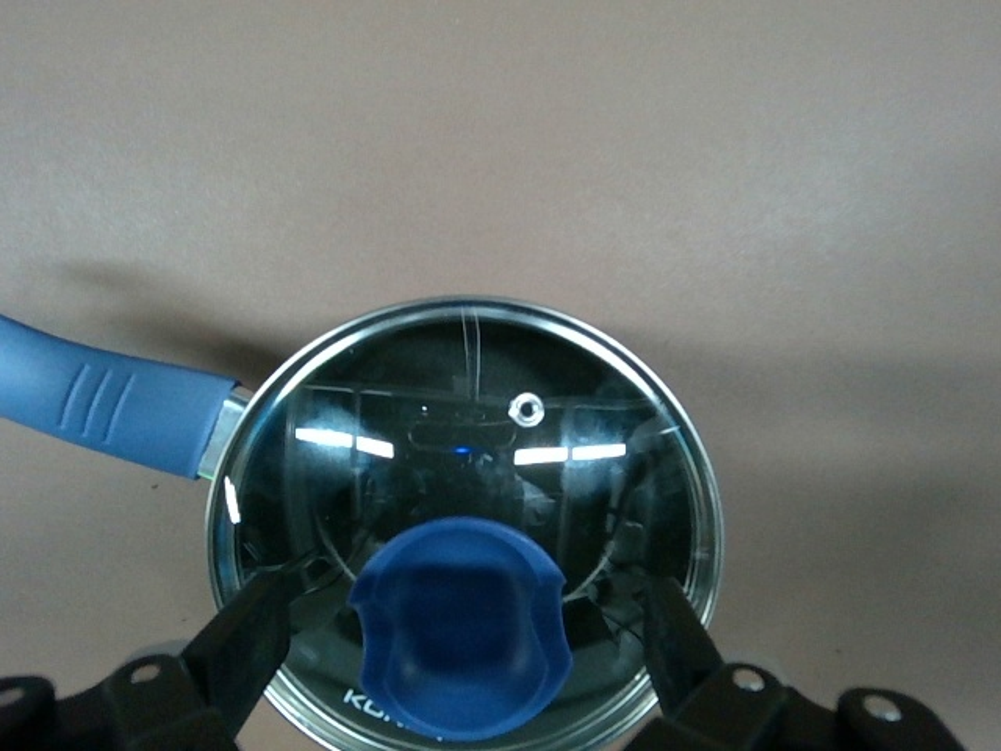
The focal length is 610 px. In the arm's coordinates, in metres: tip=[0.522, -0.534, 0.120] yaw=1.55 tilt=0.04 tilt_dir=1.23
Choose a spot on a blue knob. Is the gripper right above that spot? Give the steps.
Blue knob: pixel (457, 603)
Spot straight below the gripper: (467, 611)
Error right in the picture ≈ -0.002 m
Error up in the picture ≈ 0.005 m
Picture right, in the arm's axes = (cos(yaw), sin(yaw)) = (cos(1.55), sin(1.55)) = (0.021, 1.000)
Picture up, in the arm's axes = (-sin(yaw), cos(yaw)) = (-1.000, 0.021)
Move = error right · picture right + error up · picture up = -0.002 · (0.021, 1.000) + 0.005 · (-1.000, 0.021) = (-0.005, -0.002) m
New position = tip + move = (0.522, -0.534) + (-0.005, -0.002) = (0.517, -0.536) m
Length of the move = √((-0.005)² + (-0.002)²) = 0.005 m
Lined up (within 0.02 m)? 0.005 < 0.02, so yes
